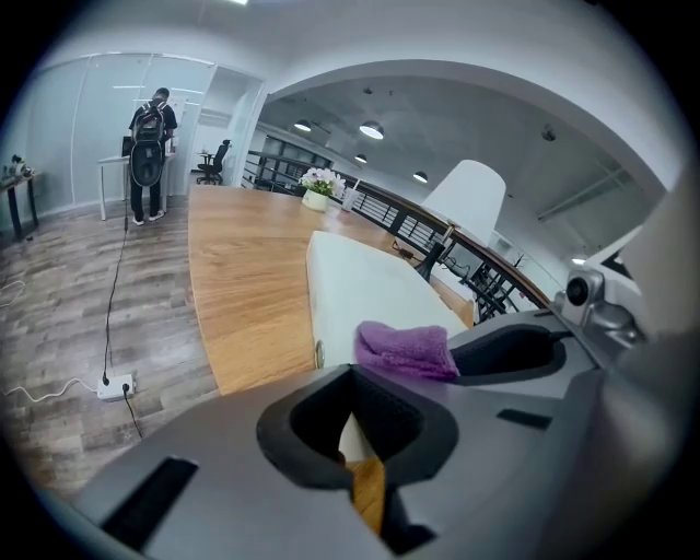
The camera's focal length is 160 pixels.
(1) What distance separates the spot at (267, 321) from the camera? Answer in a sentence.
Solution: The distance from the camera to the spot at (267, 321) is 0.171 m.
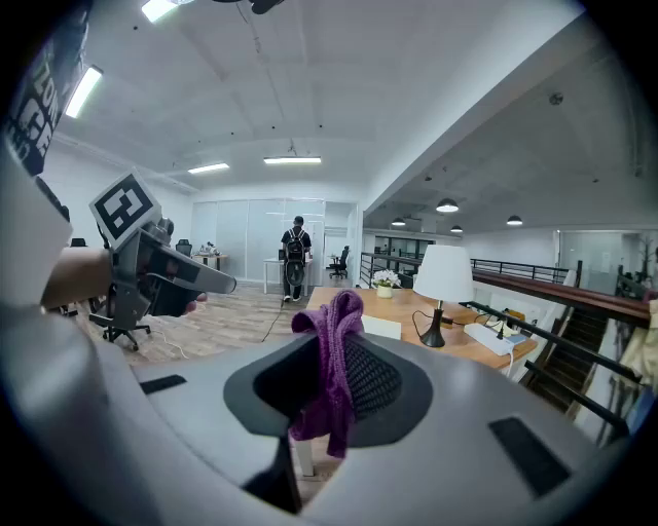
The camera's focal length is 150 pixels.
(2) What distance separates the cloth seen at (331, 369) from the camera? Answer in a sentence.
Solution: The distance from the camera to the cloth seen at (331, 369) is 0.088 m.
